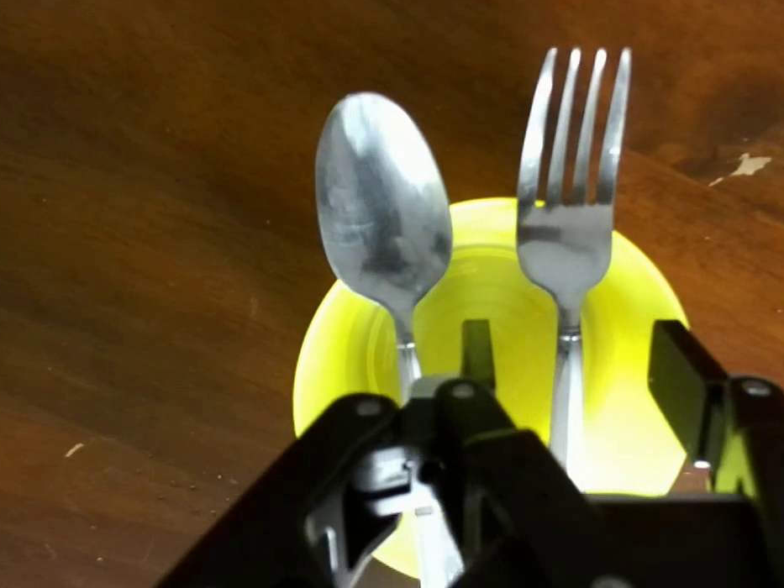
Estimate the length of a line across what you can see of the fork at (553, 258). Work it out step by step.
True span ≈ 2.6 cm
Edges: (518, 255), (608, 264)
Span in the image = sqrt((608 - 518)^2 + (264 - 255)^2) = 90 px
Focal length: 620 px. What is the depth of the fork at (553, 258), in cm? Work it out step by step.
Distance from the camera = focal length * true span / span in the image = 620 * 2.6 / 90 = 17.9 cm
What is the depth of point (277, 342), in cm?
21.9
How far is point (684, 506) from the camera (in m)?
0.094
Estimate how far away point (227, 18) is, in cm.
19.8
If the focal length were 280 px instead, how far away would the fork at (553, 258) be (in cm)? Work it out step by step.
Distance from the camera = focal length * true span / span in the image = 280 * 2.6 / 90 = 8.1 cm
